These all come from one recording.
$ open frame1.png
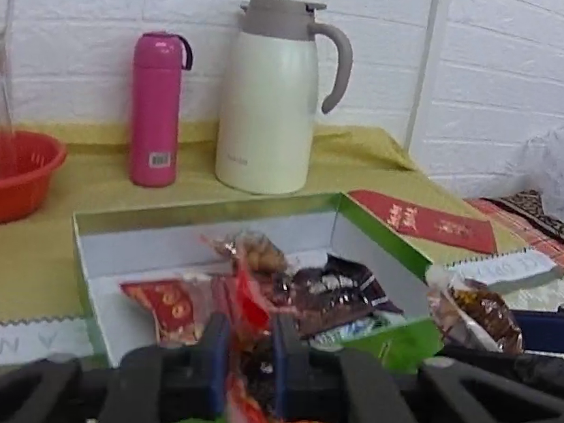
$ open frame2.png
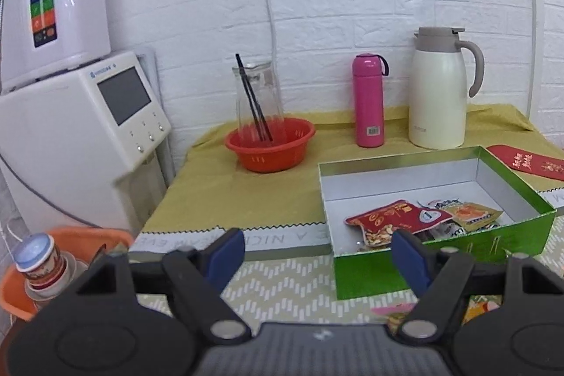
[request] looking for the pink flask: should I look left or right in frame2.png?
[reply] Right
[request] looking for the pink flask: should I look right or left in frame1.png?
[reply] Left
